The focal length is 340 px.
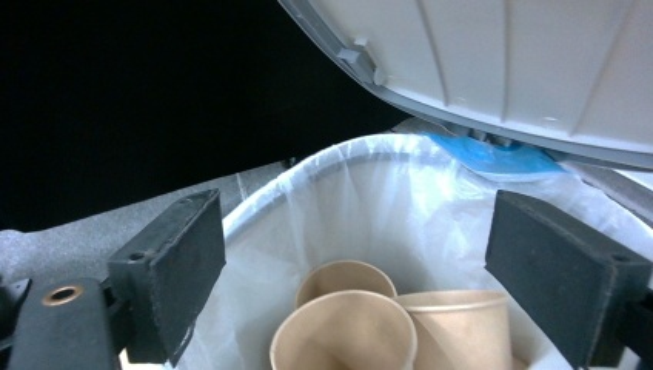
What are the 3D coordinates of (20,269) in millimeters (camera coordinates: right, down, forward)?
(-1101, 304, 1201)

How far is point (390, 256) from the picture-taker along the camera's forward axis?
0.892 feet

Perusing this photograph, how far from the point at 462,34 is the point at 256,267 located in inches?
6.28

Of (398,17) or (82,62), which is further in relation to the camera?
(82,62)

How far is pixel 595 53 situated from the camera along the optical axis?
0.11m

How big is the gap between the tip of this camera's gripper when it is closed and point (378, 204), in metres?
0.14

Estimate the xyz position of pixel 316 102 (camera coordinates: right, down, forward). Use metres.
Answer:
(-0.020, -0.180, 0.734)

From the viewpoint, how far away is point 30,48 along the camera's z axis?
0.58 meters

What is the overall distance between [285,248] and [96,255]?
53.27 inches

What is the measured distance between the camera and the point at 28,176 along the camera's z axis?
73.7cm

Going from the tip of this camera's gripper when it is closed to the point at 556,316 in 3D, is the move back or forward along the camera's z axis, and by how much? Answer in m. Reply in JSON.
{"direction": "back", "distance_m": 0.039}

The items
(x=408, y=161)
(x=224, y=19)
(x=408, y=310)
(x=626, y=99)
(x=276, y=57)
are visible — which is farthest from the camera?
(x=276, y=57)

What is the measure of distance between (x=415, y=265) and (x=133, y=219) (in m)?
1.41

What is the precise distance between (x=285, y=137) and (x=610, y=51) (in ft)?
2.31

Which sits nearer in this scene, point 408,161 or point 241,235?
point 241,235

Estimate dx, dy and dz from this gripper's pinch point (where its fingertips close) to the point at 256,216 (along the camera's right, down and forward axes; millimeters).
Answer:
(-47, 11, 73)

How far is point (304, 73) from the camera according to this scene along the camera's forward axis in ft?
2.24

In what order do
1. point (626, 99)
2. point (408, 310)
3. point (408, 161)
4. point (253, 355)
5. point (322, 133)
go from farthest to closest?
point (322, 133), point (408, 161), point (253, 355), point (408, 310), point (626, 99)

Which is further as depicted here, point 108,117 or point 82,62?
point 108,117

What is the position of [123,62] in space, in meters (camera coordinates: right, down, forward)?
(-0.376, -0.228, 0.620)

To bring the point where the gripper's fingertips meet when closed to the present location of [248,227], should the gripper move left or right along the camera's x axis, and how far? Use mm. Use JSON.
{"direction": "left", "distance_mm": 51}

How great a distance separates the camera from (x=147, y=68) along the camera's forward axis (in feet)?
2.08

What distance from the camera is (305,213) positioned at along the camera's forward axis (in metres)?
0.22

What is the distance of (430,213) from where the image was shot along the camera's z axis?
8.98 inches

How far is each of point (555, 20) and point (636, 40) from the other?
0.02 metres

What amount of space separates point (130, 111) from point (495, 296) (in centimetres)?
73.7

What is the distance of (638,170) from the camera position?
0.15 m
